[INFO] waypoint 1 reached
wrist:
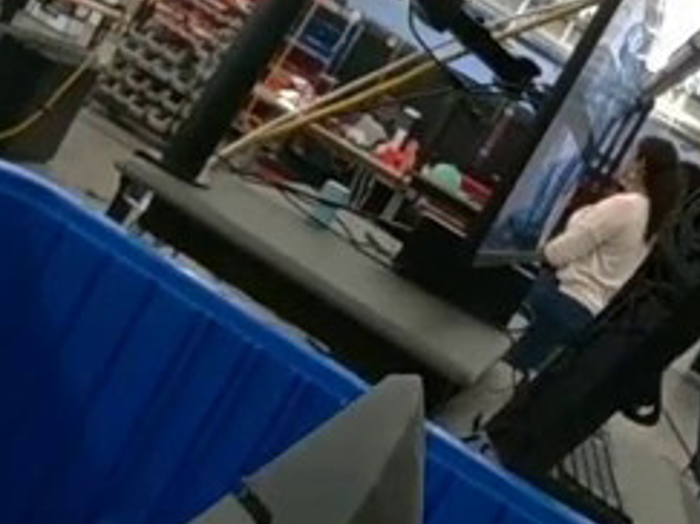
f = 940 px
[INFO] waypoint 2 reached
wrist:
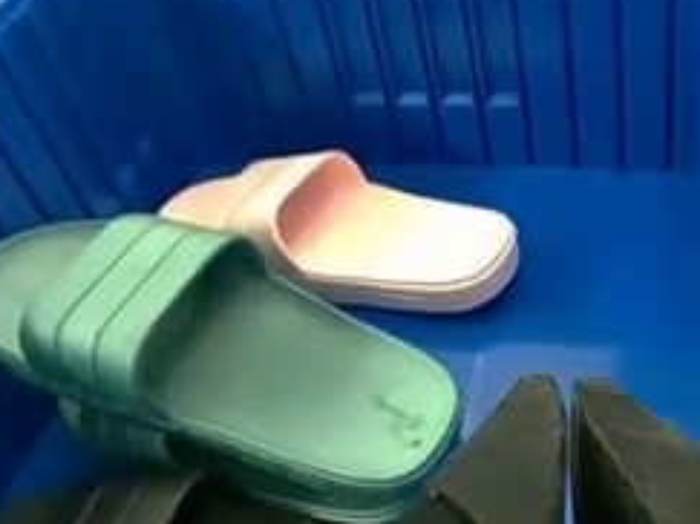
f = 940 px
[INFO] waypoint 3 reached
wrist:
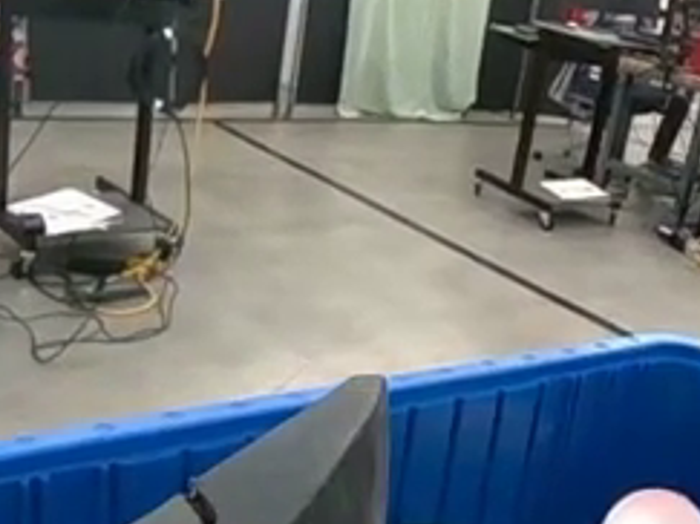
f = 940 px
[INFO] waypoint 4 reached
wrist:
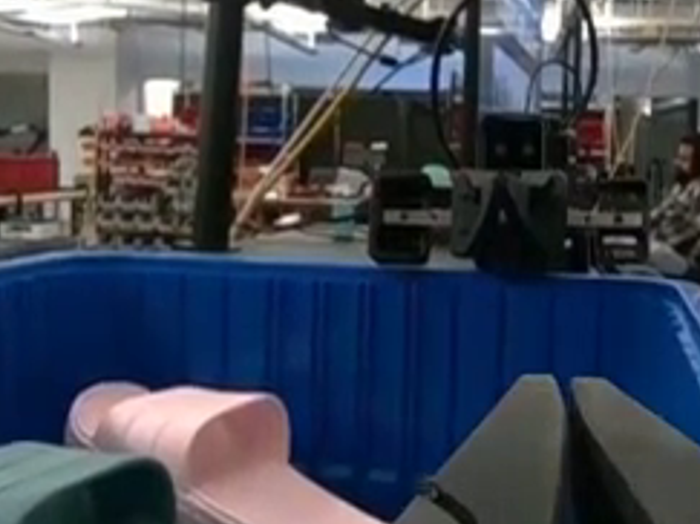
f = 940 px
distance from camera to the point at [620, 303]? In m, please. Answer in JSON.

{"answer_m": 0.56}

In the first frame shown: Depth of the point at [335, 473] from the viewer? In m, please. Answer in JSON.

{"answer_m": 0.08}

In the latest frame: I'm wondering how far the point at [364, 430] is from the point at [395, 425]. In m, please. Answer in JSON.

{"answer_m": 0.02}

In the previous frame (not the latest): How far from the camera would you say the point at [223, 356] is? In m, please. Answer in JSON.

{"answer_m": 2.89}

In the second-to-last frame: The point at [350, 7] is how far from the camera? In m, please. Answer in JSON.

{"answer_m": 5.53}

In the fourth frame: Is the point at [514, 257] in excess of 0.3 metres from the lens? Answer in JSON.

{"answer": true}

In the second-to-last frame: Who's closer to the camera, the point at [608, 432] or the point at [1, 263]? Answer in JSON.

{"answer": "point at [608, 432]"}

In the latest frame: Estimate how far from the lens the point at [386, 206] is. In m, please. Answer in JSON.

{"answer_m": 0.64}

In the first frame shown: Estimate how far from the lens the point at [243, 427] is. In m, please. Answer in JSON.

{"answer_m": 0.51}

